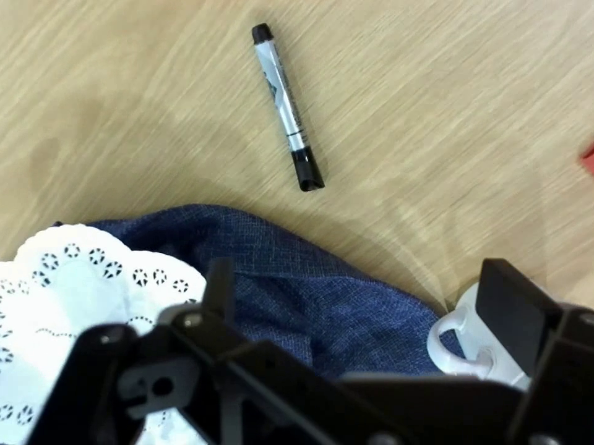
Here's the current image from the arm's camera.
Q1. Is it the point at <27, 253> or the point at <503, 202> that's farther from the camera?
A1. The point at <503, 202> is the farther one.

Q2. Distance of the point at <47, 111> from the lens in meters?
A2. I'd estimate 0.370 m.

Q3. Tell me how far into the scene the point at <168, 225> sits, measured from the camera. Report lengths in meters.
A3. Maybe 0.370 m.

Q4. In this picture, how far from the camera is the point at <163, 171> in meters?
A4. Roughly 0.389 m.

Q5. I want to know how far the point at <183, 138> is from the camera. Report lengths in meters.
A5. Estimated at 0.380 m.

Q6. need distance the point at <503, 202> to the point at <101, 169>
Report lengths in meters.
A6. About 0.346 m apart.

